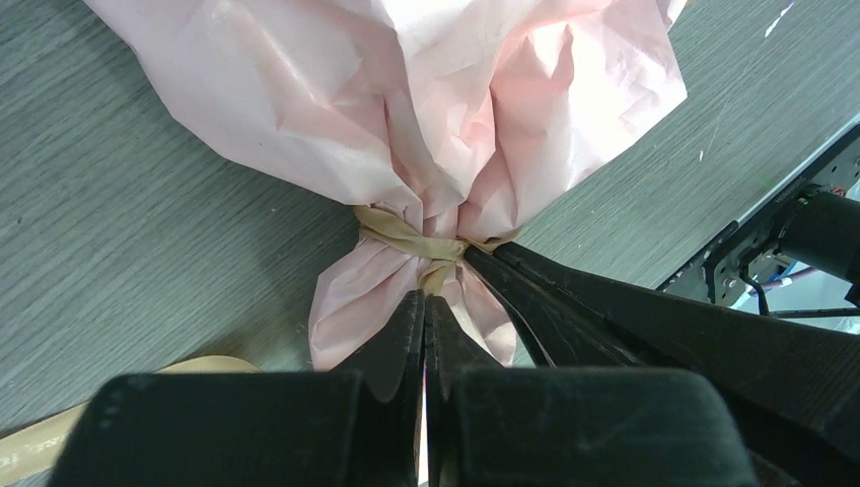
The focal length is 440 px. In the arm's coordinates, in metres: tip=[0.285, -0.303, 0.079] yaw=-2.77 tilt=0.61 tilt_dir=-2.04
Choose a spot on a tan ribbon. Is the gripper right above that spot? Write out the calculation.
Tan ribbon: at (30, 448)
Where the gripper would land: (399, 275)
Error right in the picture ≈ -0.141 m
Error up in the picture ≈ -0.066 m
Picture right, in the arm's axes = (cos(yaw), sin(yaw)) = (cos(-2.77), sin(-2.77)) = (-0.932, -0.363)
Picture up, in the arm's axes = (-sin(yaw), cos(yaw)) = (0.363, -0.932)
Move = error right * picture right + error up * picture up = -0.141 * (-0.932, -0.363) + (-0.066) * (0.363, -0.932) = (0.107, 0.113) m
Target = tip + move = (0.285, -0.303) + (0.107, 0.113) = (0.392, -0.190) m
Distance to move = sqrt(0.107^2 + 0.113^2) = 0.156 m
Lined up (within 0.02 m)? 0.156 >= 0.02, so no
